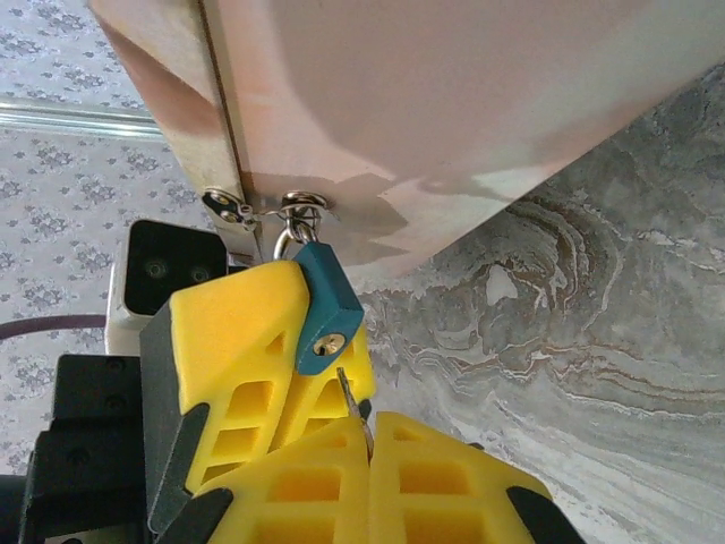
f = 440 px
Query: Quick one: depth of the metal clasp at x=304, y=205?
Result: 12.1 cm
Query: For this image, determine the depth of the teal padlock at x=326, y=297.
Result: 10.3 cm
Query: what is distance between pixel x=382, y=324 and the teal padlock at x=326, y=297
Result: 23.2 cm
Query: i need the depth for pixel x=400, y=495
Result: 6.2 cm
